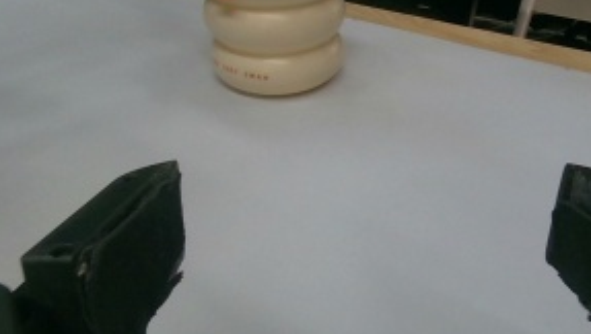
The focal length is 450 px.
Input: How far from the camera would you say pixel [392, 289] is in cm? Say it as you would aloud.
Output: twenty centimetres
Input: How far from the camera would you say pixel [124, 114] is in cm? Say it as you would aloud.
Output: thirty-two centimetres
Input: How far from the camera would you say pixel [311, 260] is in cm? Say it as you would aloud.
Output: twenty-one centimetres
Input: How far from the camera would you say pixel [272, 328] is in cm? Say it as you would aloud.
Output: eighteen centimetres
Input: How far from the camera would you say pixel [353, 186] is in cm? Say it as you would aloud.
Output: twenty-five centimetres
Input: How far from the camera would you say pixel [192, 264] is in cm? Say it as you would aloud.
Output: twenty-one centimetres
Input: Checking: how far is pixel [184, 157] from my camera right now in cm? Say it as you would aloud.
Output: twenty-eight centimetres
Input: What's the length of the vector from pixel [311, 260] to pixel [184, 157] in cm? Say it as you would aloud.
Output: eleven centimetres
